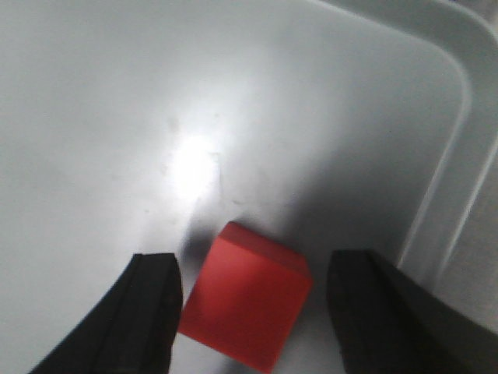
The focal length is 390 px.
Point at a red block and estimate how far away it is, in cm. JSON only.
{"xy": [246, 304], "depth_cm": 13.0}
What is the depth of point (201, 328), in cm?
13.0
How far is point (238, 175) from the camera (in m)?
0.169
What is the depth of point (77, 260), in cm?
17.6
